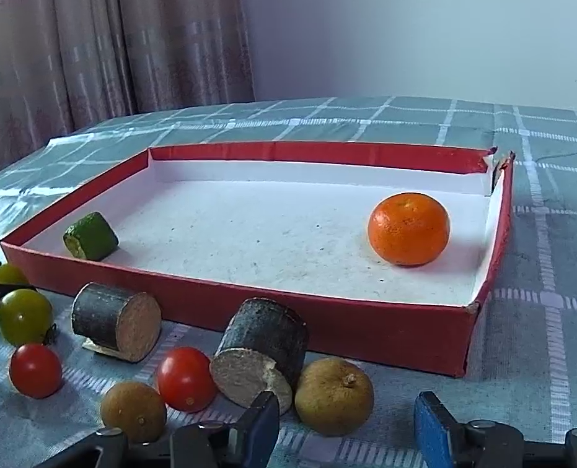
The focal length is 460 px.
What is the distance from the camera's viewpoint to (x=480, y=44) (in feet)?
3.263

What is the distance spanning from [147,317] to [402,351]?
4.73 inches

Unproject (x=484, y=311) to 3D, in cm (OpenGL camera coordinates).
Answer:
(9.4, -3.6, -20.7)

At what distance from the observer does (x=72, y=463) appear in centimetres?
7.4

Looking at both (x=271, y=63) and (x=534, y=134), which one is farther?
(x=271, y=63)

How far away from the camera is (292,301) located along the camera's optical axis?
0.187 meters

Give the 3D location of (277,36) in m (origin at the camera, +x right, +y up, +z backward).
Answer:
(-0.048, 0.611, -1.343)

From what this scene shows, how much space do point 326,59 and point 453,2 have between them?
1.349 ft

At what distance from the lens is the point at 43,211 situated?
1.084 ft

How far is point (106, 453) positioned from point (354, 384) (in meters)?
0.095

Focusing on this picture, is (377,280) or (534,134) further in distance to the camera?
(534,134)

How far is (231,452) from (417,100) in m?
0.625

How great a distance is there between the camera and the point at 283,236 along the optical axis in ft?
0.982

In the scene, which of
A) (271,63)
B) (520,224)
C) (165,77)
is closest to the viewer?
(520,224)

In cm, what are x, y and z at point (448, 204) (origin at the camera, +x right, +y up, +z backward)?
(11.0, 2.2, -30.7)

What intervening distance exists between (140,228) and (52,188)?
23.6cm

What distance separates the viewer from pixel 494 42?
0.969 metres

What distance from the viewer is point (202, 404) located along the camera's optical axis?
17.2cm

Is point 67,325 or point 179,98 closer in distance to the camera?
point 67,325

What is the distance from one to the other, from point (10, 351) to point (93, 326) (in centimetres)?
8.1

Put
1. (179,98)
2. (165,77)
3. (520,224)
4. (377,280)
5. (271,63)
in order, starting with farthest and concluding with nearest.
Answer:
(271,63)
(179,98)
(165,77)
(520,224)
(377,280)

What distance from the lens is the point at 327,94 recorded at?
52.17 inches

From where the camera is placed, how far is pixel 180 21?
1.254 meters
